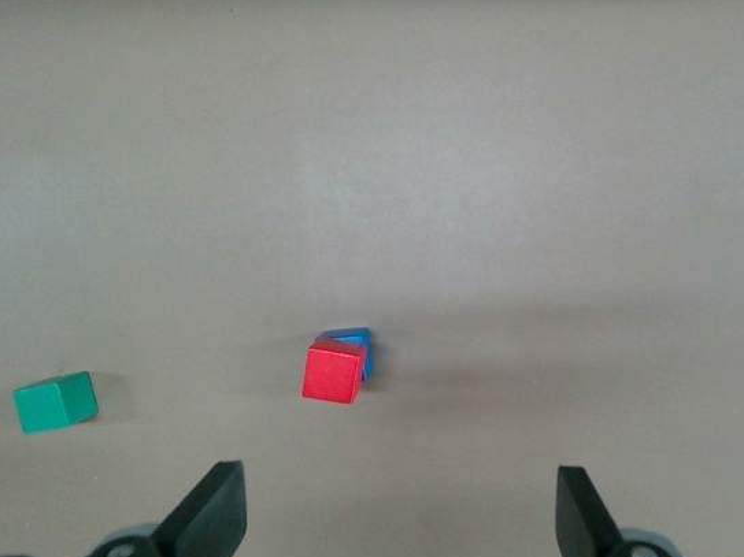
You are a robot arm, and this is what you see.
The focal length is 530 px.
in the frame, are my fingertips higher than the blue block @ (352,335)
no
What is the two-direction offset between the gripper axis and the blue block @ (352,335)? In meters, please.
0.077 m left, 0.039 m down
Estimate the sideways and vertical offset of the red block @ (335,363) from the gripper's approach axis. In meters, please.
0.084 m left, 0.052 m down
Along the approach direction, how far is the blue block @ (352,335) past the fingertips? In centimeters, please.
38.8 cm
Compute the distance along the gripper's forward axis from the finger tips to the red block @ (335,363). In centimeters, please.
32.5 cm
